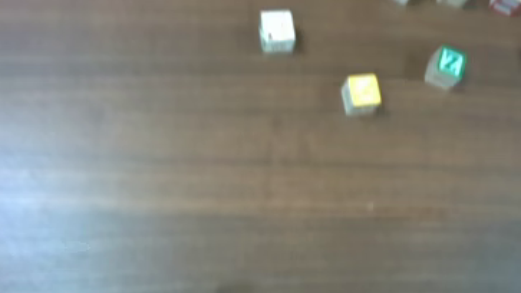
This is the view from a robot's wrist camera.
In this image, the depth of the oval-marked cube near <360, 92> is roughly 18.5 inches.
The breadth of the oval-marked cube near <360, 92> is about 1.5 inches.
